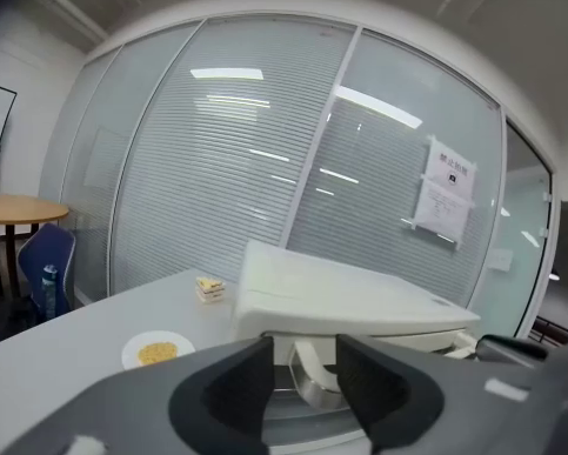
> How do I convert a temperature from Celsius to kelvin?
Add 273.15 to the temperature in degrees Celsius.
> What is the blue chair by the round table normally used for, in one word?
Sitting
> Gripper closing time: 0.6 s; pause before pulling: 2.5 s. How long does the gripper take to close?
0.6 s
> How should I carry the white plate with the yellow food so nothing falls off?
Keep it level
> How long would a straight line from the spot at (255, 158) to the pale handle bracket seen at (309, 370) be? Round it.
Approx. 79cm.
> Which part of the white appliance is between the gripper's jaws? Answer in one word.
Handle
